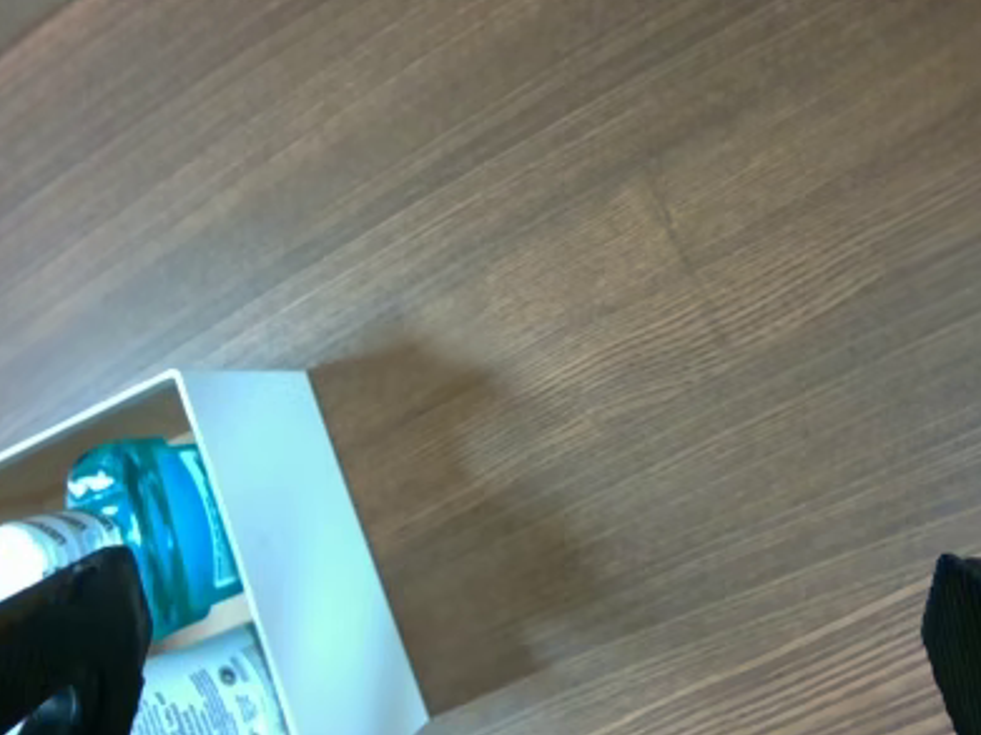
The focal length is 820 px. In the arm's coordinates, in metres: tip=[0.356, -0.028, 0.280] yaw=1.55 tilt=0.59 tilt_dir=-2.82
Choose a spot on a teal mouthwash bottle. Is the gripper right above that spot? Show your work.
Teal mouthwash bottle: pixel (144, 507)
Going straight down, the gripper lands at: (699, 441)
Gap right in the picture: about -0.196 m
Gap up in the picture: about -0.021 m
Picture right, in the arm's axes = (cos(yaw), sin(yaw)) = (cos(1.55), sin(1.55)) = (0.021, 1.000)
Picture up, in the arm's axes = (-sin(yaw), cos(yaw)) = (-1.000, 0.021)
Move = gap right * picture right + gap up * picture up = -0.196 * (0.021, 1.000) + (-0.021) * (-1.000, 0.021) = (0.017, -0.196) m
Target = tip + move = (0.356, -0.028) + (0.017, -0.196) = (0.373, -0.224) m
Length of the move = sqrt(0.017^2 + (-0.196)^2) = 0.197 m
Lined up (within 0.02 m)? 0.197 >= 0.02, so no
